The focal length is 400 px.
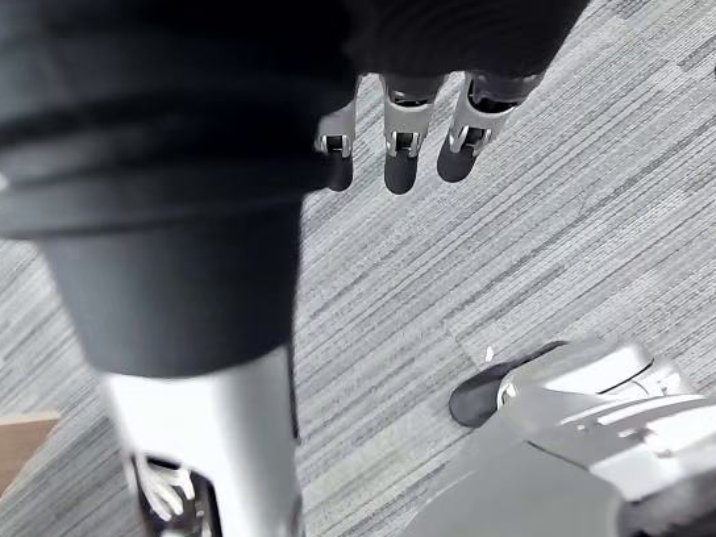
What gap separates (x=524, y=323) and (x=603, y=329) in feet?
0.313

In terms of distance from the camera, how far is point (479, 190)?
0.596 metres

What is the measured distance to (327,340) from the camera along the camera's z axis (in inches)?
24.45

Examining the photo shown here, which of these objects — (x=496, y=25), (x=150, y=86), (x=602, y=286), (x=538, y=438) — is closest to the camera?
(x=150, y=86)

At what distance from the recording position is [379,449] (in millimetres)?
575

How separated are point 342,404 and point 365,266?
0.709 feet

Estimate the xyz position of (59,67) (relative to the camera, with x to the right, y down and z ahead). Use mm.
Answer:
(-27, -18, 35)

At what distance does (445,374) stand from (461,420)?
2.60 inches

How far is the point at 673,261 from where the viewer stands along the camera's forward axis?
0.523 m

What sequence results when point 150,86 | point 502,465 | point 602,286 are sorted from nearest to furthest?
1. point 150,86
2. point 502,465
3. point 602,286

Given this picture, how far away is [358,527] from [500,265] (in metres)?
0.433

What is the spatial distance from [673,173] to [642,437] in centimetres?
54.4

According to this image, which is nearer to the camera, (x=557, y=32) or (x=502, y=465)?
(x=557, y=32)

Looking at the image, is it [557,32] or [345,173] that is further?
[345,173]

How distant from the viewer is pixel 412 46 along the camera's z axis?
0.065 meters

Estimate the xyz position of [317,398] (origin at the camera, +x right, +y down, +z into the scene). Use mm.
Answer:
(-63, 204, 609)

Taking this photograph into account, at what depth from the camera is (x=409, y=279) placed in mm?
601

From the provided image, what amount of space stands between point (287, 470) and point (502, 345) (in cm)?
54.4

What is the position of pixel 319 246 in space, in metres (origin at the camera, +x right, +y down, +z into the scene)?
(-0.064, -0.035, 0.651)

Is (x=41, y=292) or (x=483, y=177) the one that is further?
(x=41, y=292)

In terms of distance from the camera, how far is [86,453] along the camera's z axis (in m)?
0.716

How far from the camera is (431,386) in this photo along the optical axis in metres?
0.572

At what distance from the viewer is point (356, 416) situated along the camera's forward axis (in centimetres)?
59.0
